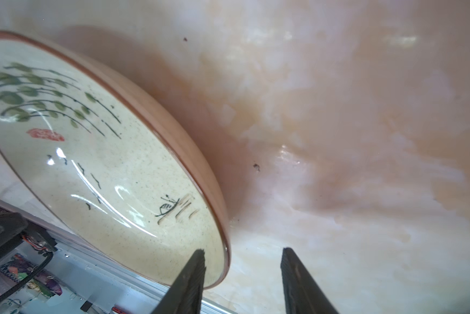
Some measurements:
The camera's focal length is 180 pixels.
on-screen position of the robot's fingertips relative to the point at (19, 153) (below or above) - Below.
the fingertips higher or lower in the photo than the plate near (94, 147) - Lower.
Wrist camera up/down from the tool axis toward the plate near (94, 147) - Up.
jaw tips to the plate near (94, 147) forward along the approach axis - 0.06 metres.
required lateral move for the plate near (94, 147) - Left.
